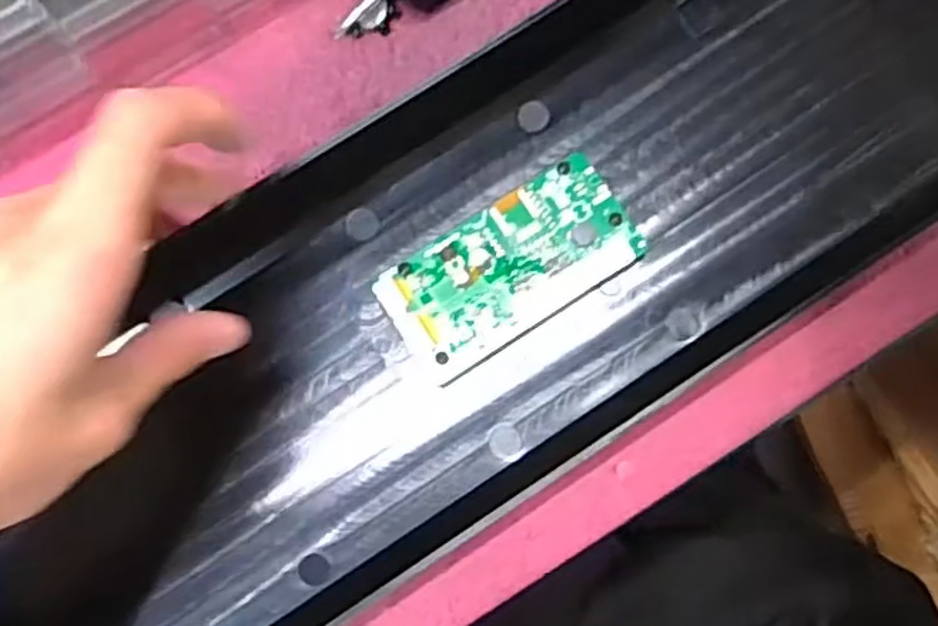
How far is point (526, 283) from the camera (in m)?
0.307
